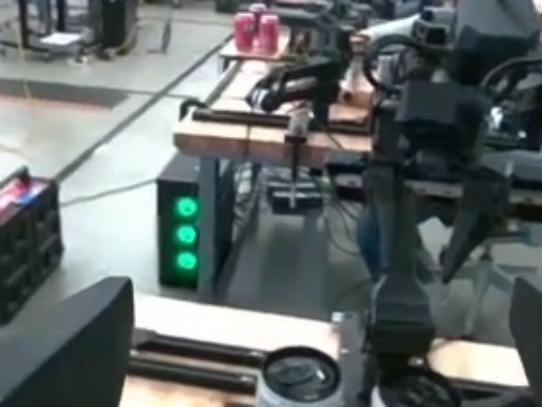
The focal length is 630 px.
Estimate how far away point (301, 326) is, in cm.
95.1
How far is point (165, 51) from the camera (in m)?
6.030
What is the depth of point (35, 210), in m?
2.411
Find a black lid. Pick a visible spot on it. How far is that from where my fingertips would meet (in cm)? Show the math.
Where the fingertips would meet: at (329, 306), depth ≈ 11.0 cm
Black lid: at (299, 369), depth ≈ 42.1 cm
Forward = object depth - fingertip depth = 42.1 - 11.0 = 31.1 cm
Right of the fingertips ≈ 0.9 cm
Down from the fingertips ≈ 9.6 cm
Straight-line distance = √(forward² + right² + down²) = √(31.1² + 0.9² + 9.6²) = 32.6 cm
